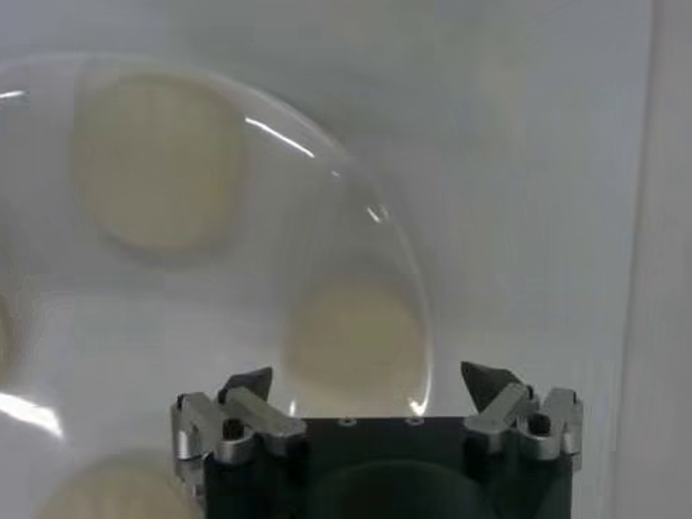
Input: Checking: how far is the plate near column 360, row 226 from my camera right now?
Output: 268mm
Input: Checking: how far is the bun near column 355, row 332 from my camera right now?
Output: 276mm
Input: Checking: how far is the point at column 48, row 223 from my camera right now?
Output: 228mm
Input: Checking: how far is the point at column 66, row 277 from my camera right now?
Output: 233mm
